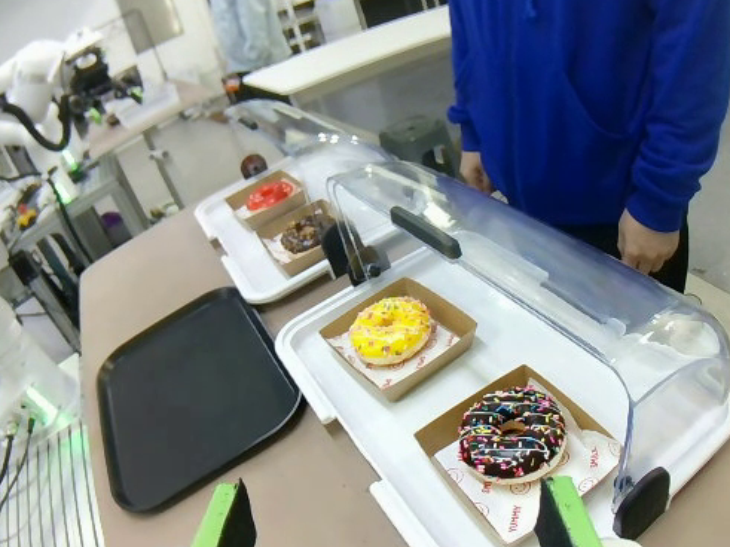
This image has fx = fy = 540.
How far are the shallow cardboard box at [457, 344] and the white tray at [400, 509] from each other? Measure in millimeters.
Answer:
189
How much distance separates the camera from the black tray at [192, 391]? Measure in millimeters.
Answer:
642
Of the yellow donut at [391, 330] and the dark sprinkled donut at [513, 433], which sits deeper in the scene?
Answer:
yellow donut
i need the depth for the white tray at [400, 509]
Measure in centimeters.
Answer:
43.1
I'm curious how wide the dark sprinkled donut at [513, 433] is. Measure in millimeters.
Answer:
93
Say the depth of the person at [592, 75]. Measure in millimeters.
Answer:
585
